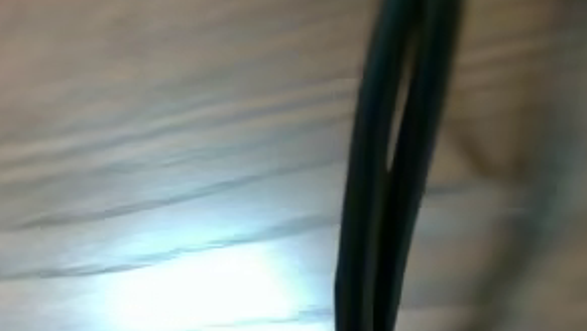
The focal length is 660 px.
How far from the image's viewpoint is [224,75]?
7.17 inches

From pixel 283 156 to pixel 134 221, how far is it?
0.156 ft

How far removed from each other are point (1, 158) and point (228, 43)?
2.82 inches

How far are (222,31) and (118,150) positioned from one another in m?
0.045

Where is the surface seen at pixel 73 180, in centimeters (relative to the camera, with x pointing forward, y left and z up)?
(19.2, 6.2, -0.4)

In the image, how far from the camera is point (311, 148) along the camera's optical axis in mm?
188

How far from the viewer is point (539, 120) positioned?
185 millimetres

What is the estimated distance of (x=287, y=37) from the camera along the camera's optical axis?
17.9 cm

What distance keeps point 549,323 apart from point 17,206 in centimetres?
16.8

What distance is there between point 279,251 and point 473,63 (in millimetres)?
79

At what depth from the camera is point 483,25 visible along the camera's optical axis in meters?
0.177

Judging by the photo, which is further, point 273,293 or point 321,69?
point 273,293

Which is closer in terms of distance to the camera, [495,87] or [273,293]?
[495,87]

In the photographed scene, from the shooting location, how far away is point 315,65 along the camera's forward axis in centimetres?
18.1

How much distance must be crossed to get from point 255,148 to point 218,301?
0.051 meters

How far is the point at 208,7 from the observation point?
17.6cm

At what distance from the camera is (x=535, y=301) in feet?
0.668

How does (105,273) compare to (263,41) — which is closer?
(263,41)

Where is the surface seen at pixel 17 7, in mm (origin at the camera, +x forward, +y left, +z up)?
(177, 71, 41)

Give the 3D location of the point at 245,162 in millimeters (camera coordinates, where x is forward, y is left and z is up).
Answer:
(190, 13, 1)

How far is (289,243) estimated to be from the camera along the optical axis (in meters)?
0.197
